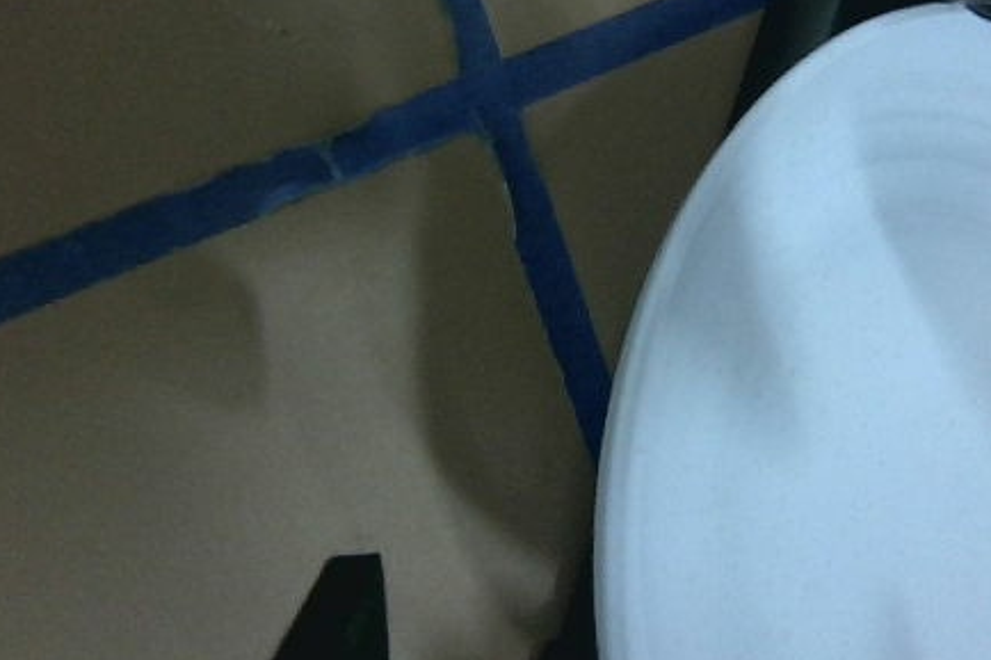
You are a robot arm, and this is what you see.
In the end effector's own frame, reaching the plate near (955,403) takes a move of 6cm right, 0cm up and 8cm forward.
